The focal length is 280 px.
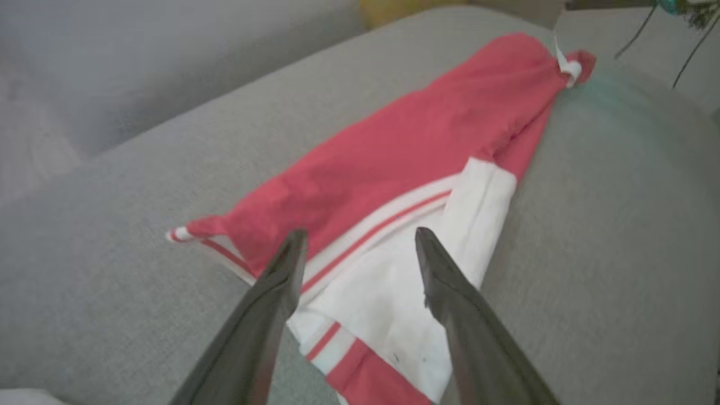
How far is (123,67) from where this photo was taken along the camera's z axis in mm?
352

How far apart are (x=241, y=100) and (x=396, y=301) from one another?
24.7 centimetres

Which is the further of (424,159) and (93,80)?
(93,80)

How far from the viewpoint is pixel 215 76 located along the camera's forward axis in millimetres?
405

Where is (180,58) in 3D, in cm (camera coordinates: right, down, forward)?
(-25.5, -22.4, 37.7)

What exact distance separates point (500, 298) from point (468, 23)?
43.8cm

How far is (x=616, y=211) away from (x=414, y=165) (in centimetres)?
17.4

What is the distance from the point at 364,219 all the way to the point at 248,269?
0.07 meters

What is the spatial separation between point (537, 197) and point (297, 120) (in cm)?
21.0

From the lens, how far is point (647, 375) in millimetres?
153

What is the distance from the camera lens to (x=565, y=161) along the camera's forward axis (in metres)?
0.24

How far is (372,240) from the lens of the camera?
154 mm

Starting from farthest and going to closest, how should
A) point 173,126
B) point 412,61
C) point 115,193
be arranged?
point 412,61 → point 173,126 → point 115,193

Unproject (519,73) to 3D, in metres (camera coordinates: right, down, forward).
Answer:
(0.159, -0.142, 0.268)

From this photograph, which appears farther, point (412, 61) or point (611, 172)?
point (412, 61)

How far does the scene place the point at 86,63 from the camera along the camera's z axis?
13.96 inches

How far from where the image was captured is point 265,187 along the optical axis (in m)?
0.15

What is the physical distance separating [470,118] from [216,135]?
214mm

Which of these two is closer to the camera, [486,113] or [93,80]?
[486,113]

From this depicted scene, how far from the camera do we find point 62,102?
0.38 meters

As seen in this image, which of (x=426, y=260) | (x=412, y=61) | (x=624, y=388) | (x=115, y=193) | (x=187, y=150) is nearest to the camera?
(x=426, y=260)

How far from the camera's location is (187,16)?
1.347ft

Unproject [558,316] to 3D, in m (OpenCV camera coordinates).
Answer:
(0.121, 0.062, 0.164)
